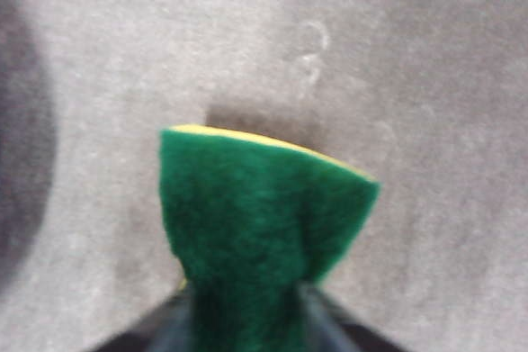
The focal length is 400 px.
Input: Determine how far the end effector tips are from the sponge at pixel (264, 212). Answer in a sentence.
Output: The sponge at pixel (264, 212) sits 1.2 in from the gripper's fingertips.
